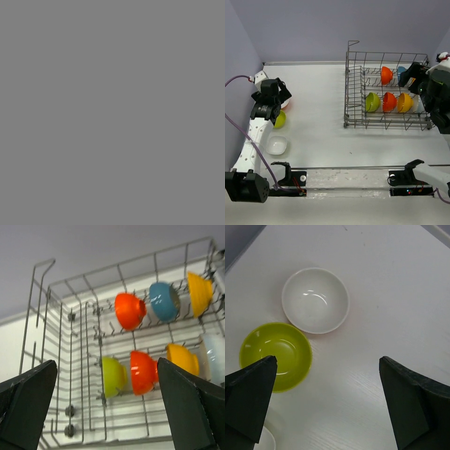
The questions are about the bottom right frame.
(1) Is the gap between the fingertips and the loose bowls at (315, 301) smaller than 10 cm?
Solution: No
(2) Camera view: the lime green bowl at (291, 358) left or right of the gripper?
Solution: I'm going with left.
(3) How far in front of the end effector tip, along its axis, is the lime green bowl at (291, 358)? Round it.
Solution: I'd say 10 cm.
